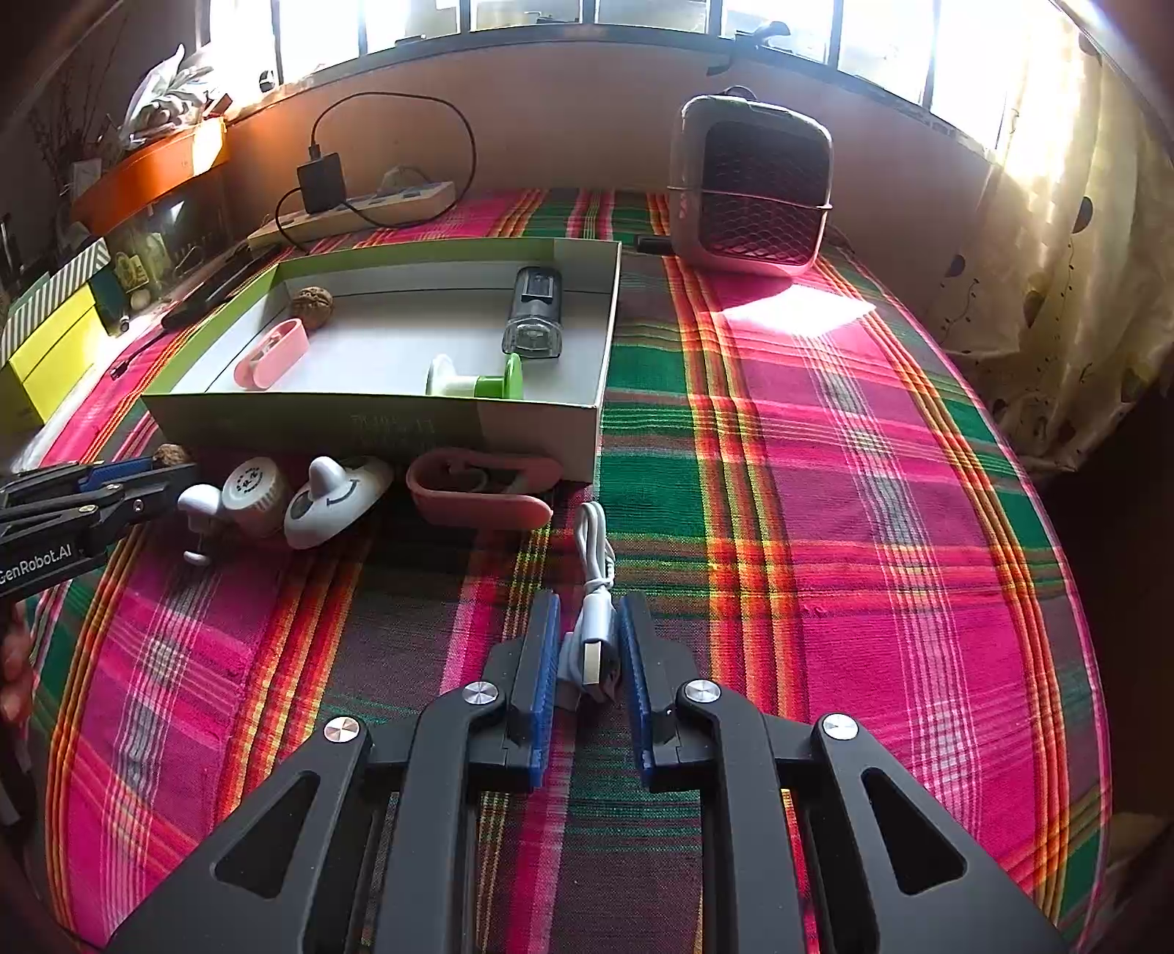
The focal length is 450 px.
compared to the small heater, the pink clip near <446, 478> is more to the left in this shot.
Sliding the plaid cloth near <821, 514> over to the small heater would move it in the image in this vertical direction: up.
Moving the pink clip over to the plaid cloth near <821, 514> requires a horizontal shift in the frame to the right.
